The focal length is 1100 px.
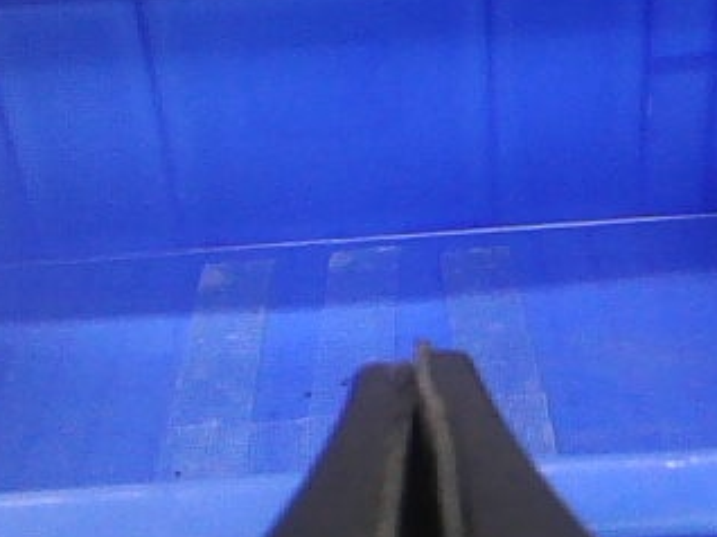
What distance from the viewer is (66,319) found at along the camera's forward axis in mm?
450

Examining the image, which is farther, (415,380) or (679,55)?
(679,55)

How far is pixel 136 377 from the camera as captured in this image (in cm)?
41.7

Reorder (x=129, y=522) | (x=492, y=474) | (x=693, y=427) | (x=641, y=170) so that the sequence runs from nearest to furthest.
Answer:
1. (x=492, y=474)
2. (x=129, y=522)
3. (x=693, y=427)
4. (x=641, y=170)

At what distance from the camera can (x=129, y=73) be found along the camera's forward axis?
1.420 feet

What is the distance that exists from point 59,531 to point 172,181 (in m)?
0.300

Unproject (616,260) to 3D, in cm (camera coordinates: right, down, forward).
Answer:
(10.5, -0.3, 44.7)

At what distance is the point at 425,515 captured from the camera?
3.87 inches

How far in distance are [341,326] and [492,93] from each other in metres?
0.110

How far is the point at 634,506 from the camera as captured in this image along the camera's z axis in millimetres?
166

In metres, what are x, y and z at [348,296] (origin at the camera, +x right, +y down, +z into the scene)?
(-0.004, 0.011, 0.444)

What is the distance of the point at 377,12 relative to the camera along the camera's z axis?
1.368 feet

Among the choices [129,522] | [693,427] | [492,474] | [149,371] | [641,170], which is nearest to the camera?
[492,474]

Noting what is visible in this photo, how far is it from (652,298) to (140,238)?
213 mm

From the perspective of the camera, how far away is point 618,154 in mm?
450

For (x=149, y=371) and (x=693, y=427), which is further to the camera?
(x=149, y=371)

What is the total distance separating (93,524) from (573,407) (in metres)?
0.240

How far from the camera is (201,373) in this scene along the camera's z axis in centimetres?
41.6

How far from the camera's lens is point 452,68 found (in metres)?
0.430

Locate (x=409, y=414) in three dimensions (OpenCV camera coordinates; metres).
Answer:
(0.005, 0.013, 0.102)

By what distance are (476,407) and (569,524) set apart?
21mm

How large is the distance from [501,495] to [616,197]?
1.279ft

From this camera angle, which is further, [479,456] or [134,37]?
[134,37]
